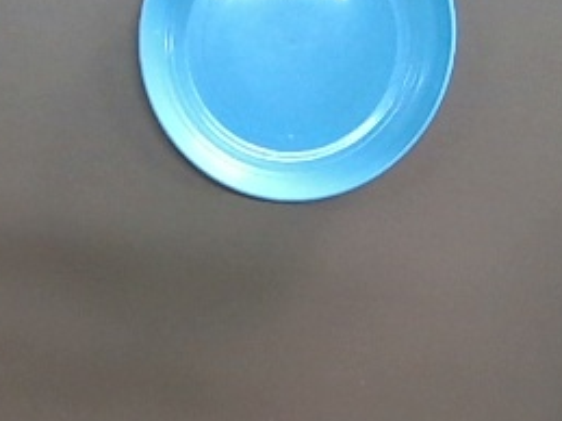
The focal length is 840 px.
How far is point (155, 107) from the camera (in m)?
0.535
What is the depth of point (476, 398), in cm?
62.6
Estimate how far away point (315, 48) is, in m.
0.546
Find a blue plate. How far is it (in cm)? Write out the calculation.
Location: (298, 9)
Opposite edges: (139, 36), (454, 36)
Size in pixels = 454 - 139 = 315 px
Real size: about 19.8 cm
Distance = focal length * real size / size in pixels = 840 * 19.8 / 315 = 52.8 cm
